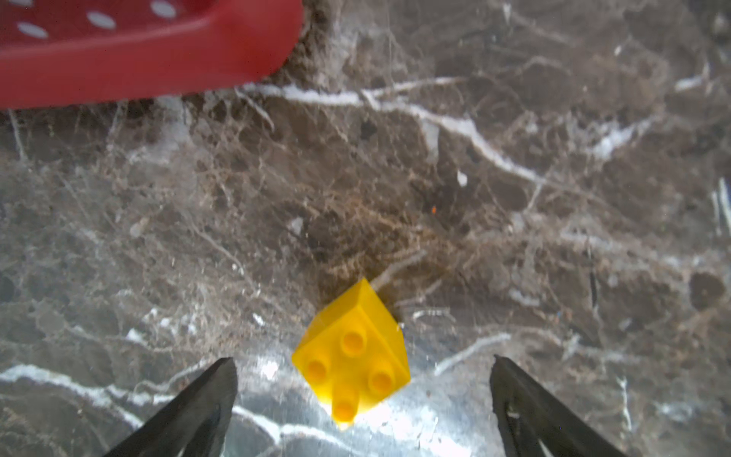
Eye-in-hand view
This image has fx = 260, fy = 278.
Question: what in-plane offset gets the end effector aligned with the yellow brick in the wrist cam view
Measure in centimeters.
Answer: left: 0.5 cm, up: 1.0 cm

